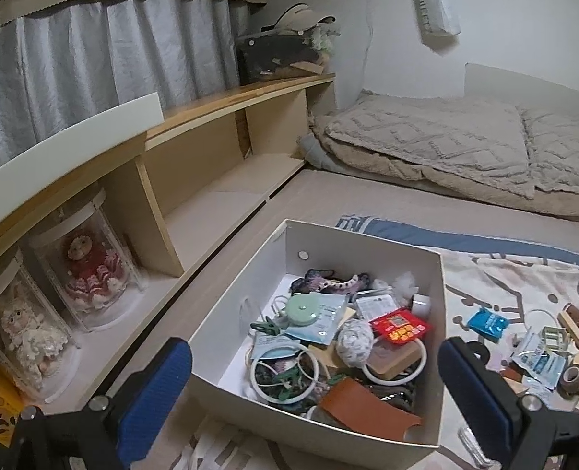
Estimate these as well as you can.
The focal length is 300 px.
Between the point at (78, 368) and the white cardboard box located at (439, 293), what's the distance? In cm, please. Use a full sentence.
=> A string stretched from the point at (78, 368) to the white cardboard box located at (439, 293) would measure 59.6 centimetres.
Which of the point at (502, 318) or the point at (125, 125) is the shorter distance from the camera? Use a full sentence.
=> Weighing the point at (502, 318) against the point at (125, 125) for camera distance, the nearer is the point at (125, 125).
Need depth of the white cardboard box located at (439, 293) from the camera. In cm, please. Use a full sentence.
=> Measured from the camera, the white cardboard box located at (439, 293) is 36.5 centimetres away.
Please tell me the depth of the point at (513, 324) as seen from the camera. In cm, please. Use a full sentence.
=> The distance from the camera to the point at (513, 324) is 39.0 centimetres.
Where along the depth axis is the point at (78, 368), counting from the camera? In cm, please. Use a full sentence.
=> The distance from the camera to the point at (78, 368) is 37.8 centimetres.
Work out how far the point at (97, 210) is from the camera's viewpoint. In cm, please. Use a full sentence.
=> The camera sees the point at (97, 210) at a depth of 41.5 centimetres.
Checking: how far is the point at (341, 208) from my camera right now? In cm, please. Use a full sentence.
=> Seen from the camera, the point at (341, 208) lies at a depth of 78.8 centimetres.
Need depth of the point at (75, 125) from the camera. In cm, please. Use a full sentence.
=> The distance from the camera to the point at (75, 125) comes out to 27.0 centimetres.
